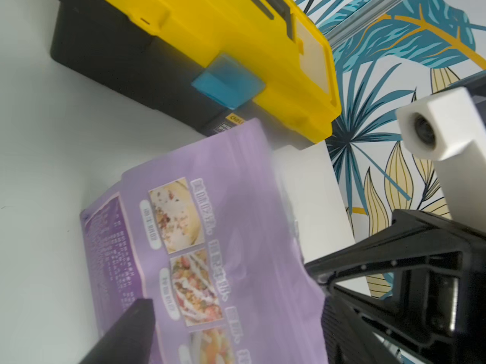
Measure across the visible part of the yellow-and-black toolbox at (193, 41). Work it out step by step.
Actual size ~ 36.5 cm
Opposite edges: (52, 41), (327, 41)
Size in the image = 327 - 52 = 275 px
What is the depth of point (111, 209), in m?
0.193
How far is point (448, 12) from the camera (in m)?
0.565
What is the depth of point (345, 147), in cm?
73.1
